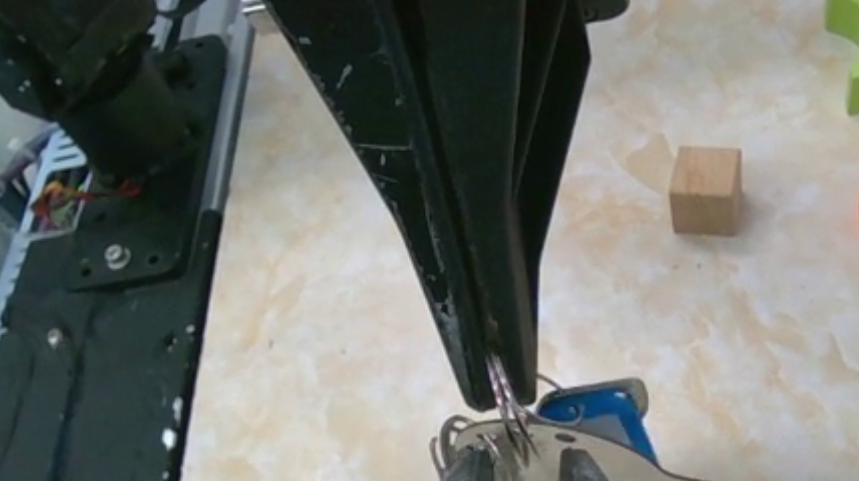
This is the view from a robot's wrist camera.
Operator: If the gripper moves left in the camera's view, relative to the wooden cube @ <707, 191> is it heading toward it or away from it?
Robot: Away from it
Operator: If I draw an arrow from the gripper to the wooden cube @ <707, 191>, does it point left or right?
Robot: Right
